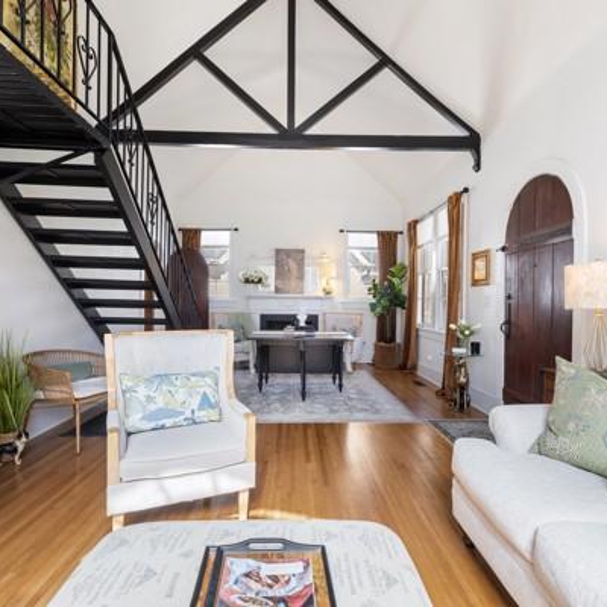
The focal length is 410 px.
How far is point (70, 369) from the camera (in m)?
3.547
